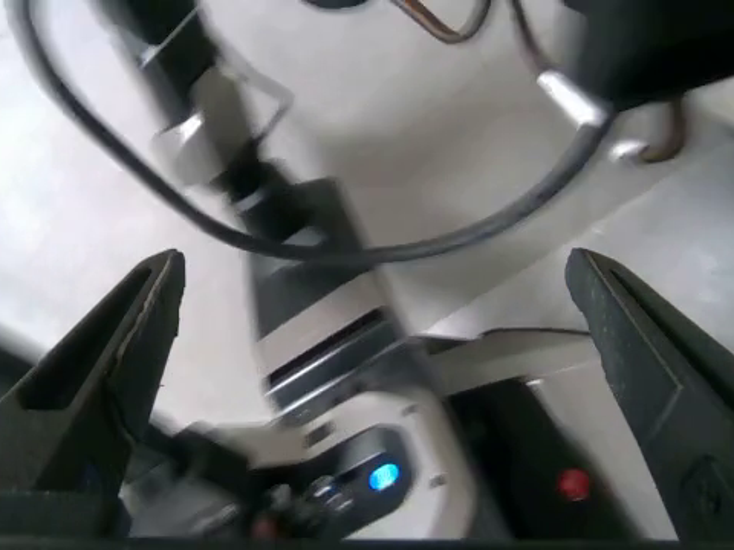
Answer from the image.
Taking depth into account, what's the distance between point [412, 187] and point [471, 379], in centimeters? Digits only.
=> 30.8
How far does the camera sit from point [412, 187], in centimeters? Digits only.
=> 80.1
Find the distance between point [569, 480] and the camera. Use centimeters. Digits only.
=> 52.0
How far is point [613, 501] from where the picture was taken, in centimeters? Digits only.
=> 50.8
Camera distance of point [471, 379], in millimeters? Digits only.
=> 718
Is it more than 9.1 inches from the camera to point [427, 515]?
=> yes
